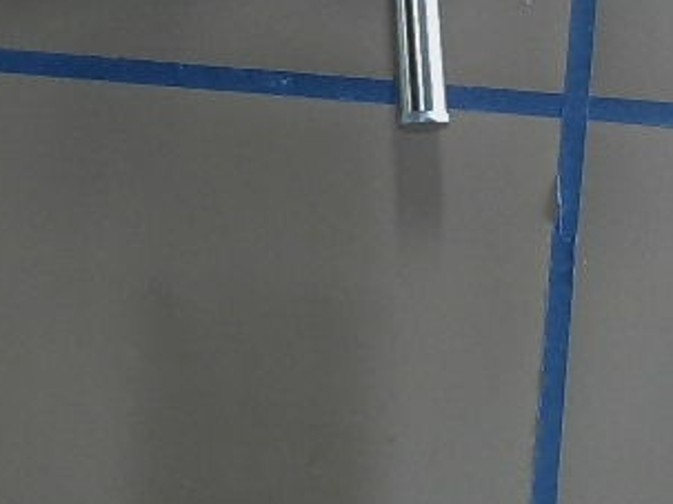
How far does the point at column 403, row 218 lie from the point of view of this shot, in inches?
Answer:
Estimated at 16.1 inches.
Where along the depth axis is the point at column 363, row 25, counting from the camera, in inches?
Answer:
Its depth is about 16.2 inches.
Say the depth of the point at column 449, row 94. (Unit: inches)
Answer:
Roughly 16.0 inches.
